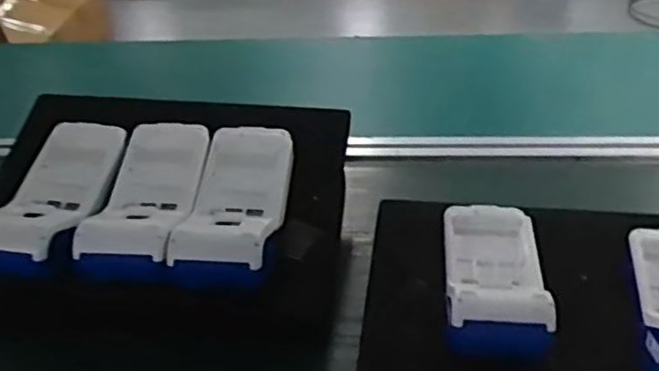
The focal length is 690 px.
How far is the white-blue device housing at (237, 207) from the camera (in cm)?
61.7
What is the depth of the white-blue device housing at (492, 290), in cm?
59.8
